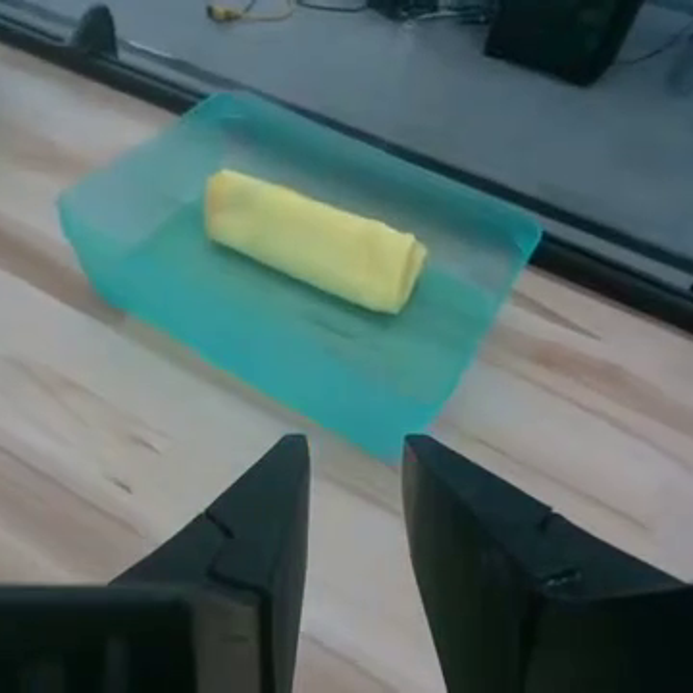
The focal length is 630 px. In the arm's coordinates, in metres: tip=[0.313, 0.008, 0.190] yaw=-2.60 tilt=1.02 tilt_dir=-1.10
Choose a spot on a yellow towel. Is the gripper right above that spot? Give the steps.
Yellow towel: at (328, 247)
Where the gripper would land: (261, 678)
Error right in the image ≈ 0.033 m
Error up in the image ≈ 0.254 m
Image right, in the arm's axes = (cos(yaw), sin(yaw)) = (cos(-2.60), sin(-2.60)) = (-0.857, -0.516)
Image up, in the arm's axes = (-sin(yaw), cos(yaw)) = (0.516, -0.857)
Move = error right × image right + error up × image up = 0.033 × (-0.857, -0.516) + 0.254 × (0.516, -0.857) = (0.103, -0.235) m
Target = tip + move = (0.313, 0.008) + (0.103, -0.235) = (0.416, -0.227) m
Length of the move = √(0.103² + (-0.235)²) = 0.257 m
Lined up (within 0.02 m)? 0.257 ≥ 0.02, so no
